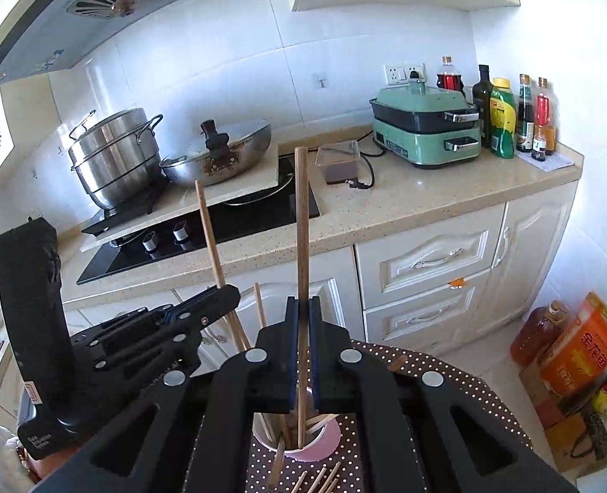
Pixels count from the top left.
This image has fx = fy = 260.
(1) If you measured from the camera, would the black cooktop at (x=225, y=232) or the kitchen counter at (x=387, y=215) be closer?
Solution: The kitchen counter
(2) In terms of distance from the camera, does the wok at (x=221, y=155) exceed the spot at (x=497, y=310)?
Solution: No
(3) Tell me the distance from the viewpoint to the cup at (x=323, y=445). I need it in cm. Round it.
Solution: 22 centimeters
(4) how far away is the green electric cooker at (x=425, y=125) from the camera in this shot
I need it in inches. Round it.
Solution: 21 inches
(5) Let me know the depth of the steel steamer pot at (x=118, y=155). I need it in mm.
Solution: 541 millimeters
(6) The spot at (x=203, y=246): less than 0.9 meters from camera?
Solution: Yes
